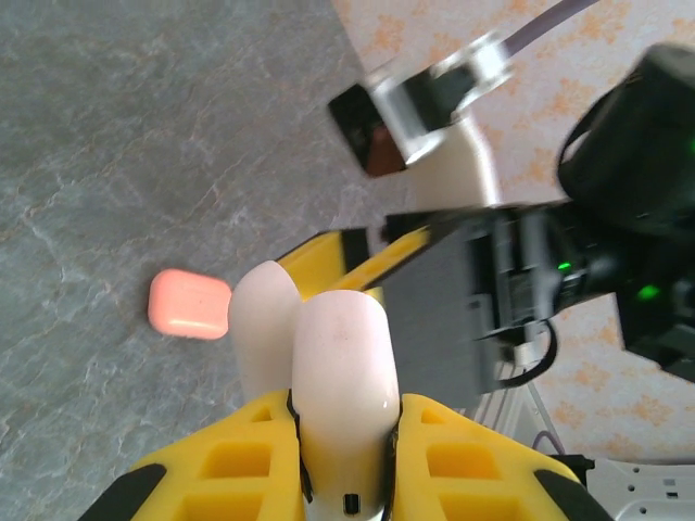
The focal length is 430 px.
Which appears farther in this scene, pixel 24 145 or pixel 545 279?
pixel 24 145

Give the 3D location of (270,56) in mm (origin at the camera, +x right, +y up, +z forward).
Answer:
(-78, 224, 466)

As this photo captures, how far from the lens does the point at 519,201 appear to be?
2.117ft

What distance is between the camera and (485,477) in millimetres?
68

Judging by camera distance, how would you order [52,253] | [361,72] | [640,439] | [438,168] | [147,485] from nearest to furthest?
1. [147,485]
2. [438,168]
3. [52,253]
4. [361,72]
5. [640,439]

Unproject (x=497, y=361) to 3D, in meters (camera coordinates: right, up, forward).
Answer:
(0.053, -0.034, 0.146)

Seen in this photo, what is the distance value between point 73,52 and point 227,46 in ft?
0.52

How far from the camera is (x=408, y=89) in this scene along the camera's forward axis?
0.544 ft

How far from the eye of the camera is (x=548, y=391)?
0.74m

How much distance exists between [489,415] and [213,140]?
20.14 inches

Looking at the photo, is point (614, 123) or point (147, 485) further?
point (614, 123)

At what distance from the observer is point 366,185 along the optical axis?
53.8cm

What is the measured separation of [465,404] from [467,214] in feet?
0.20

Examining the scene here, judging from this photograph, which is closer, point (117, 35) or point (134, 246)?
point (134, 246)

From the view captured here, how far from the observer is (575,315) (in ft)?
2.20

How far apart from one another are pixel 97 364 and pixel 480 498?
0.851 ft

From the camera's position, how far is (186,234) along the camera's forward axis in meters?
0.33

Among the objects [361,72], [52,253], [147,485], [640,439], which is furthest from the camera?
[640,439]

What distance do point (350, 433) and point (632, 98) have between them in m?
0.17

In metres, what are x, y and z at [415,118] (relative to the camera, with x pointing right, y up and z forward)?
(0.029, 0.057, 0.170)

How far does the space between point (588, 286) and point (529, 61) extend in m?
0.48

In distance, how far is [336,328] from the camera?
0.08 meters

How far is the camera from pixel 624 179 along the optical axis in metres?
0.17
